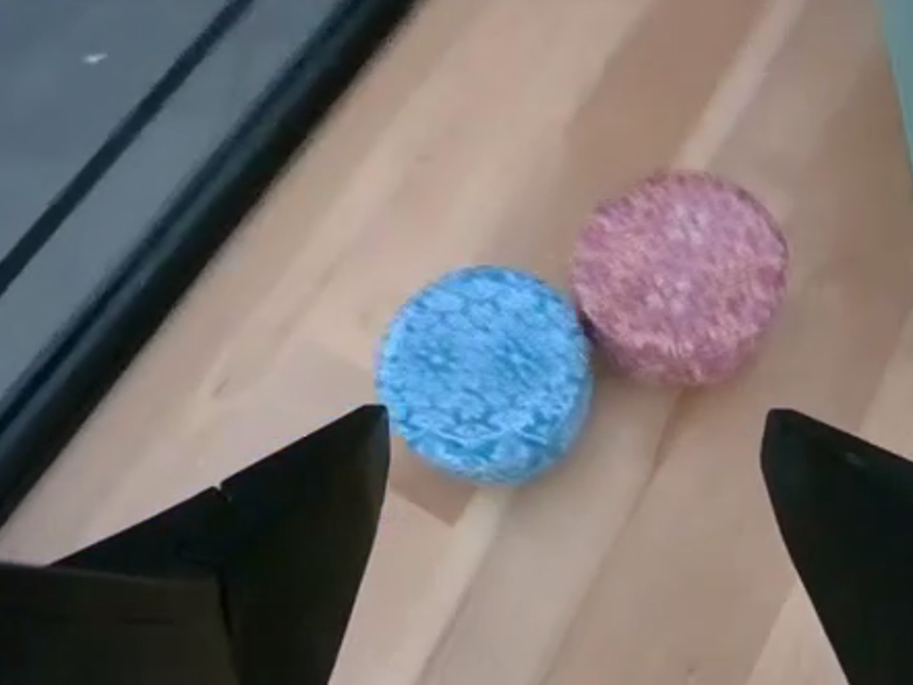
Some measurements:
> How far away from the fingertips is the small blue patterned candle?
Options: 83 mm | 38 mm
83 mm
